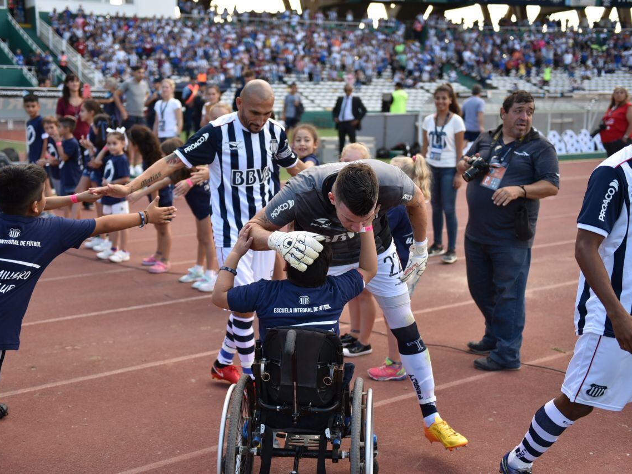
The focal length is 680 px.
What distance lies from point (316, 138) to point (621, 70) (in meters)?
45.6

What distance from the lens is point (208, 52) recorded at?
108 feet

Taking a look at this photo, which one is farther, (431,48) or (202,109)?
(431,48)

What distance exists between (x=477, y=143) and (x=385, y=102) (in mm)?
17304

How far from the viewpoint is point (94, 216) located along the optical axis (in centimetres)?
1123

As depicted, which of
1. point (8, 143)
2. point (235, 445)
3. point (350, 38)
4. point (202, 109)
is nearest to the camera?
point (235, 445)

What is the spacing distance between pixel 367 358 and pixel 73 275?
4574 millimetres

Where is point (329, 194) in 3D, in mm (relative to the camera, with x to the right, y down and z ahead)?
(71, -216, 3455)

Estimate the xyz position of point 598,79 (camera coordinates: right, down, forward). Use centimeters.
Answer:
(1820, -1014, 4368)

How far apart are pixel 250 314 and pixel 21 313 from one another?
164 centimetres

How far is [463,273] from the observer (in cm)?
861

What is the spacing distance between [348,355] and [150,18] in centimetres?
3379

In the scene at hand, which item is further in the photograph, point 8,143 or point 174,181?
point 8,143

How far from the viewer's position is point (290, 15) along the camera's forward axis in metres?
41.4

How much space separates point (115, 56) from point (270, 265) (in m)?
27.0

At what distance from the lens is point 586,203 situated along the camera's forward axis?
3189 mm

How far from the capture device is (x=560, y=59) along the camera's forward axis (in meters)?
45.5

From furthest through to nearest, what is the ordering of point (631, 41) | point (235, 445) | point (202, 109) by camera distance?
point (631, 41), point (202, 109), point (235, 445)

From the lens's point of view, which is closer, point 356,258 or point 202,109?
point 356,258

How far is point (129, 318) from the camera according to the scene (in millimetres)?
6866

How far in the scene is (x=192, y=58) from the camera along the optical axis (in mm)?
32202

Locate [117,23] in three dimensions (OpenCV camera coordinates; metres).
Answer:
(-9.77, -10.50, 33.19)

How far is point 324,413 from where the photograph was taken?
3233 millimetres
